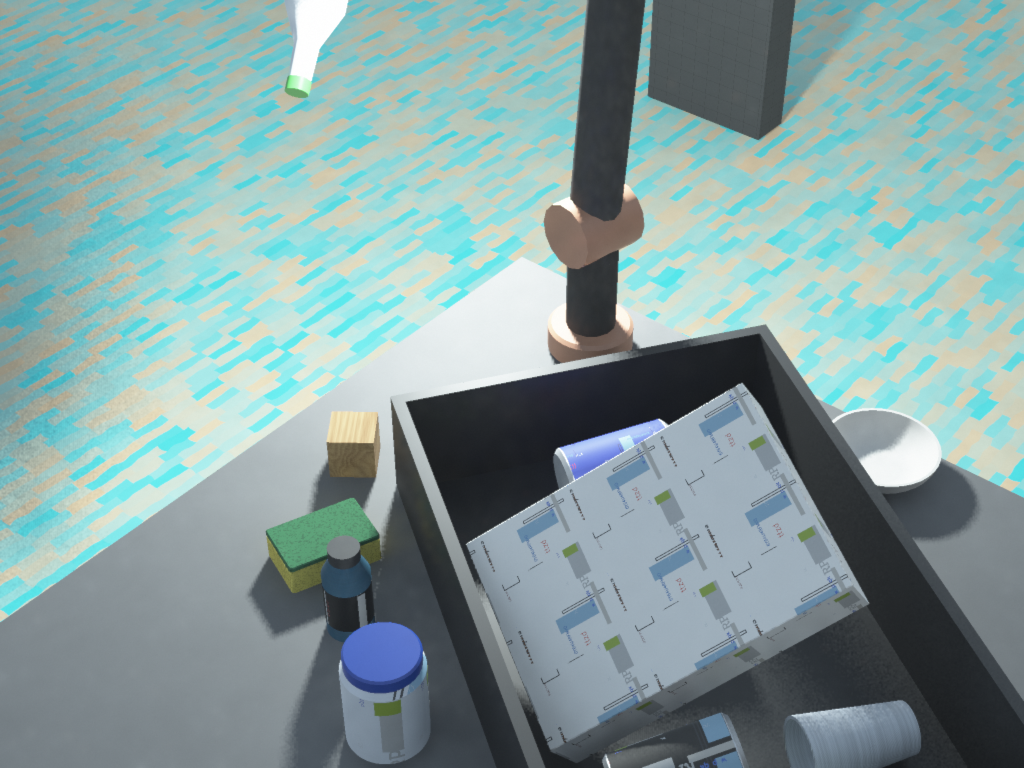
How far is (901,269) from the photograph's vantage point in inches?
118.06

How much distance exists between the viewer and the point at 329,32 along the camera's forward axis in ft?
6.596

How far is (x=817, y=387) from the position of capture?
2740 millimetres

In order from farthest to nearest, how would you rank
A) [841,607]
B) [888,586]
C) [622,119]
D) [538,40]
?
[538,40] → [622,119] → [888,586] → [841,607]

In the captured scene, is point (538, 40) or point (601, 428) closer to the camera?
point (601, 428)

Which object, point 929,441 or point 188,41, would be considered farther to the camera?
point 188,41

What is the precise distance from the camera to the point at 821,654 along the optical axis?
1.502 m

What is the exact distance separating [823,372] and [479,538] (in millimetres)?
1431

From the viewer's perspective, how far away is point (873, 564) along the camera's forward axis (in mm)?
1515

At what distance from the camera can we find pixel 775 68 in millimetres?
3268

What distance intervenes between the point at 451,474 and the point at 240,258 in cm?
146.2

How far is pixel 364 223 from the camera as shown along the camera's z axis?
122.89 inches

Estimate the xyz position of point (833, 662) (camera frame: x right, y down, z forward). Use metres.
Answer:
(0.295, 0.255, 1.495)

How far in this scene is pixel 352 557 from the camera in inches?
57.57

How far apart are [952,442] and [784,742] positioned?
4.373 feet

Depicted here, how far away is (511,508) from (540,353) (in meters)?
0.257

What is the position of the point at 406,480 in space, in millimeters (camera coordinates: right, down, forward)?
(-104, 95, 1607)
